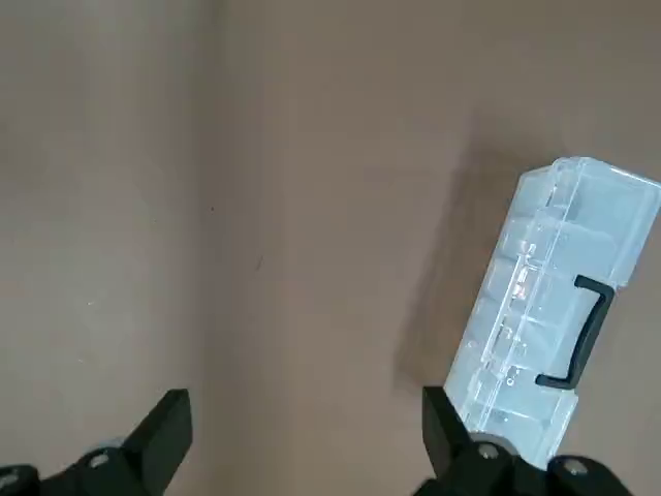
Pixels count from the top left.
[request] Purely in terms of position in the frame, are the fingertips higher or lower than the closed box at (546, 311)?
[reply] lower
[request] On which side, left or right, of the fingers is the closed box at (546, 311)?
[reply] right
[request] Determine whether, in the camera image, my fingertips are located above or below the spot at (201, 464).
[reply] above
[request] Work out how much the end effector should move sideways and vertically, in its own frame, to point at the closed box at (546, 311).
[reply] right by 26.3 centimeters; down by 5.6 centimeters
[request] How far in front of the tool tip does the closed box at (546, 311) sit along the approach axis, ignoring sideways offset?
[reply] roughly 31.4 centimeters
